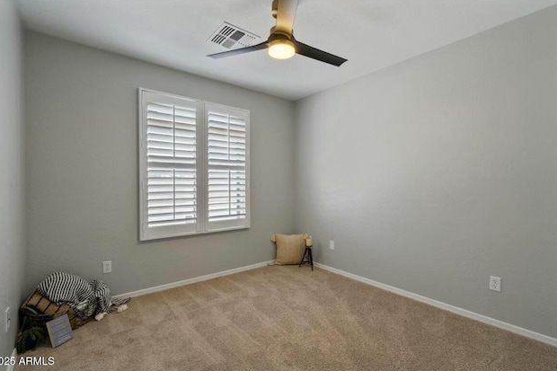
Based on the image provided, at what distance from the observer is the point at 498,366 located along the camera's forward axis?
1.89 metres

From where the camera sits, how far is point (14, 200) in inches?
79.9

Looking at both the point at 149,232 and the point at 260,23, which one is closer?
the point at 260,23

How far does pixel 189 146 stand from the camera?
10.9 feet

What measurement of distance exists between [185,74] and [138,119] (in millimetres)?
836

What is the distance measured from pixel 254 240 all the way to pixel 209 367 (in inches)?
87.5

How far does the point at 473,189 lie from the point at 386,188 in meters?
0.88

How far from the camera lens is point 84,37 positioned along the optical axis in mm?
2565

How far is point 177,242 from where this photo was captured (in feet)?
10.8

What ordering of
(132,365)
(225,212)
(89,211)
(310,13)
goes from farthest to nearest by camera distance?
(225,212) > (89,211) > (310,13) > (132,365)

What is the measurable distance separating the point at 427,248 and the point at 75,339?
10.9ft

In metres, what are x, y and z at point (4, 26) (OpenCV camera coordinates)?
(-1.76, -1.02, 1.76)

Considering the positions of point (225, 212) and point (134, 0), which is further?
point (225, 212)

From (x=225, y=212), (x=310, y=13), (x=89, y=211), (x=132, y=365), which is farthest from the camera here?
(x=225, y=212)

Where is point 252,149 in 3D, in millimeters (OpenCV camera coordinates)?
(-374, -523, 4015)

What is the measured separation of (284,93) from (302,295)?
9.28 feet

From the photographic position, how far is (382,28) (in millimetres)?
2437

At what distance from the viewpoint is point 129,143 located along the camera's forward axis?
2.97 metres

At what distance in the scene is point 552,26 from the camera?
2.15 metres

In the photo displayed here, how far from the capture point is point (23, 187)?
2366 millimetres

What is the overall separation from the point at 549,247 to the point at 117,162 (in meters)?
3.96

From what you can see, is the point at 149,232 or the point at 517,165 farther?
the point at 149,232

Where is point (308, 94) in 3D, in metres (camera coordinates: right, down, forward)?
(0.46, -1.39, 4.22)
